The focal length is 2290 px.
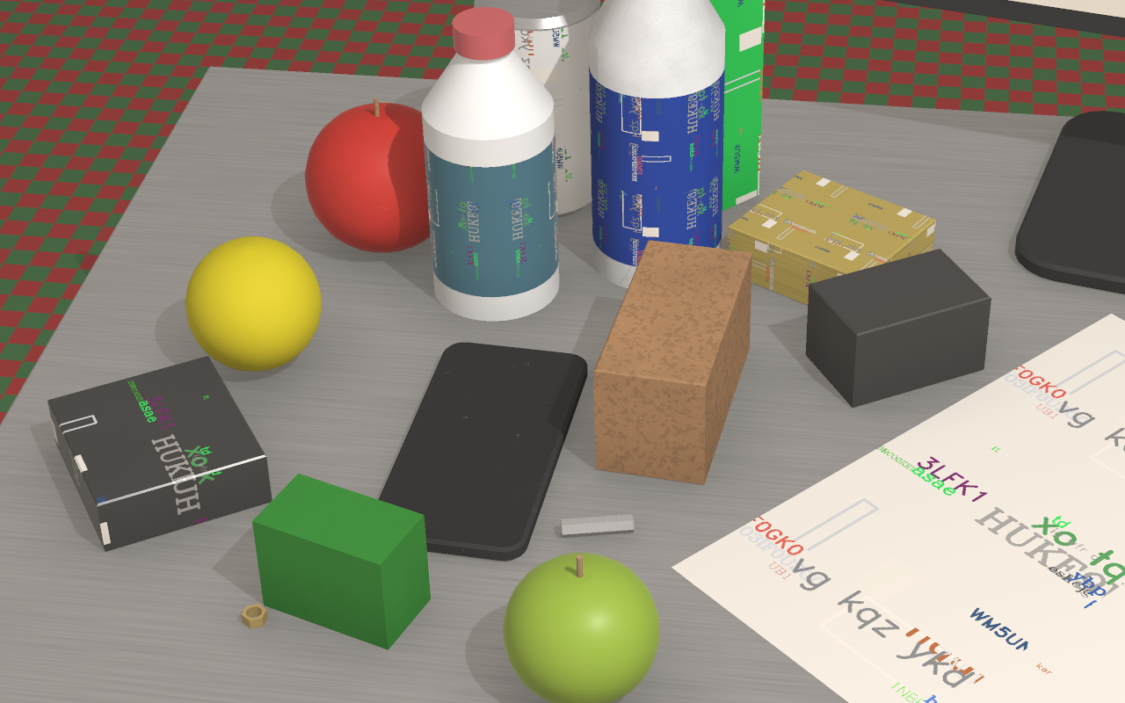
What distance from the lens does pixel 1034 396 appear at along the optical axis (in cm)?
110.6

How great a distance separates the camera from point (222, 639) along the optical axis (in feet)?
3.224

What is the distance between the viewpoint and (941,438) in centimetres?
108.2

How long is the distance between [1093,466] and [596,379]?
0.775 ft

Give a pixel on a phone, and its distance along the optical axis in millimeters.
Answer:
(486, 446), 1072 millimeters

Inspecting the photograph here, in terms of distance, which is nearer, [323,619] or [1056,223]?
[323,619]

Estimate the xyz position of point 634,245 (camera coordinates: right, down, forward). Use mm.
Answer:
(37, -54, 1172)

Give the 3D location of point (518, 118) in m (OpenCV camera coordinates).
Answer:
(-0.022, -0.113, 1.109)

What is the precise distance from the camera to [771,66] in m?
3.291

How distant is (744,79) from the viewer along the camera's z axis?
3.963 ft

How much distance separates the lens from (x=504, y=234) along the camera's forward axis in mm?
1139

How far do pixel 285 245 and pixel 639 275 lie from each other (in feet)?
0.577

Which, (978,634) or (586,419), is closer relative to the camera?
(978,634)

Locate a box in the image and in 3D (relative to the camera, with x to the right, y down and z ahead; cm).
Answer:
[672,362], at (5.0, 0.5, 103.8)

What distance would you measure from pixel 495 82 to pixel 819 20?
2.360 meters

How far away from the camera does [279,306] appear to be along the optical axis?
3.606 feet

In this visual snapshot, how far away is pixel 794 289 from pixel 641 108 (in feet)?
0.423

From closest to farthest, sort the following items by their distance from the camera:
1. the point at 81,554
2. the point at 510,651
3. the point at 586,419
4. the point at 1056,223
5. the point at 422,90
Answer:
the point at 510,651
the point at 81,554
the point at 586,419
the point at 1056,223
the point at 422,90

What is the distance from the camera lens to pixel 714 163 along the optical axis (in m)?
1.158
